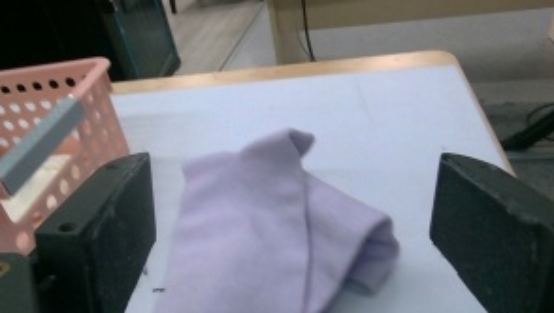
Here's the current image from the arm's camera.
Query: What distance separates the point at (259, 234) from the camera? Tell me briefly.
Result: Its depth is about 21.1 centimetres.
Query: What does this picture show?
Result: A crumpled light purple cloth lies on a white tabletop between two dark gripper fingers, with part of a pink basket at the left.
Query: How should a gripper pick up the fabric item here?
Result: Pinch a raised fold of the fabric and lift it gently.
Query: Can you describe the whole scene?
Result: A white table with a light wood-coloured edge holds a rumpled piece of pale purple fabric. A pink basket with round holes stands at the left, and dark gripper fingers reach in from both sides. Behind the table, parts of the floor and a dark cable can be seen.
Query: How far back from the lens is the spot at pixel (91, 187)? Tell me briefly.
Result: Its depth is about 8.1 centimetres.
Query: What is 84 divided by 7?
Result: Twelve
